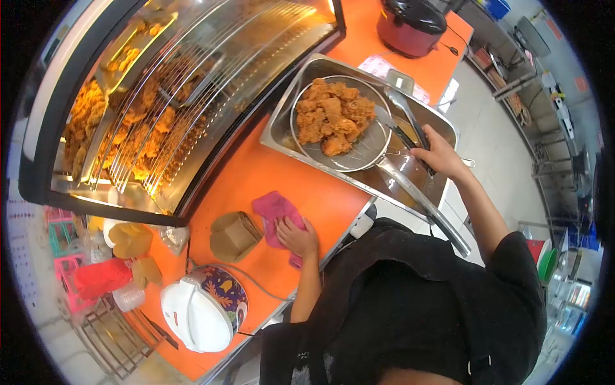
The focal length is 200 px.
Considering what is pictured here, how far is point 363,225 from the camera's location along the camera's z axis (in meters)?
0.603

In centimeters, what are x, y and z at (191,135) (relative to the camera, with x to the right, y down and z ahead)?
(-35.7, -19.1, 50.9)

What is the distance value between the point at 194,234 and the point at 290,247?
36.4 centimetres

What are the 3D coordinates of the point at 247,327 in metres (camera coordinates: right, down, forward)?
(-0.239, 0.520, 0.637)

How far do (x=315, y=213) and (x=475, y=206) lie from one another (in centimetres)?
51.9

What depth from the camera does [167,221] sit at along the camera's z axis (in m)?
0.567

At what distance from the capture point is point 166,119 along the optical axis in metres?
0.434

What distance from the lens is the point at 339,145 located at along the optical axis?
1.808 feet

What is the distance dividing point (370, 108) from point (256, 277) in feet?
2.156

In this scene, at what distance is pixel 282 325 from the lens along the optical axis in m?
0.363

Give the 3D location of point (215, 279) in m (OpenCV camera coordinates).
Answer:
(-0.282, 0.250, 0.517)

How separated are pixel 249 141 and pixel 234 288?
504 mm

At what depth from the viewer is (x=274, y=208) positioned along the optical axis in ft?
1.996

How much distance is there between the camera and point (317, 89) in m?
0.485

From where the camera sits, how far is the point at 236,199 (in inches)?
24.61

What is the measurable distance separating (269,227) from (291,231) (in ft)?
0.283

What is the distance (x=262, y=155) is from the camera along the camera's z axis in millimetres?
661
